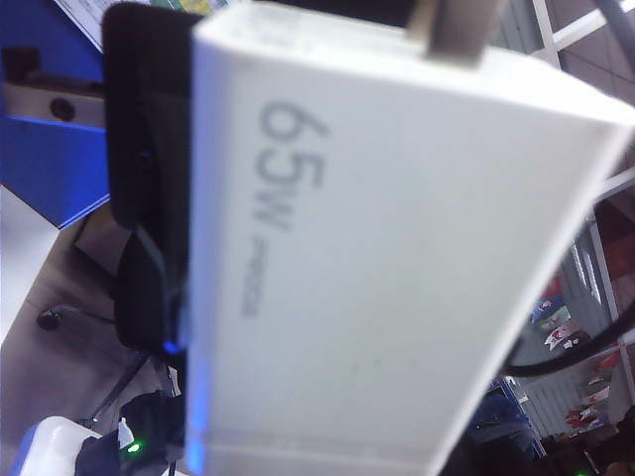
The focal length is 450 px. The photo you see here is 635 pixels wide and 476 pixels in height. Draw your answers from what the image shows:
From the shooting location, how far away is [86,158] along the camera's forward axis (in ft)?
2.080

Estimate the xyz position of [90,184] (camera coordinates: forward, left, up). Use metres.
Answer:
(0.660, 0.343, 0.079)

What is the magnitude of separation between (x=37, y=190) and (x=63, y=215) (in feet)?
0.164

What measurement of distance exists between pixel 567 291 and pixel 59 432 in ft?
7.725

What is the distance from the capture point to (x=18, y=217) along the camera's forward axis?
61.9 centimetres

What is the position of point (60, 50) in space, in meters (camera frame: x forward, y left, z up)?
(0.531, 0.313, 0.222)

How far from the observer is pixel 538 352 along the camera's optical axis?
8.055 feet

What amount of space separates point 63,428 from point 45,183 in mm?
331

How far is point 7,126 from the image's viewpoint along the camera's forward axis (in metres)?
0.584

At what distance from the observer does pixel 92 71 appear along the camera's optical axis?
537mm

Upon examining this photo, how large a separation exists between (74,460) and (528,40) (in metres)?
1.831

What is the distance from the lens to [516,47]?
5.497 feet

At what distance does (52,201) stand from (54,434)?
1.044 feet

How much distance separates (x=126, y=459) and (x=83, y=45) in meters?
0.488

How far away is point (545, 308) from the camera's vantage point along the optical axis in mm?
2333

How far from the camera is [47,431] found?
543 mm

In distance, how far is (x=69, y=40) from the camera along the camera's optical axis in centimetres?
52.5

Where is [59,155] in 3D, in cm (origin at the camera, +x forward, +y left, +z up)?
(62.2, 36.6, 11.5)
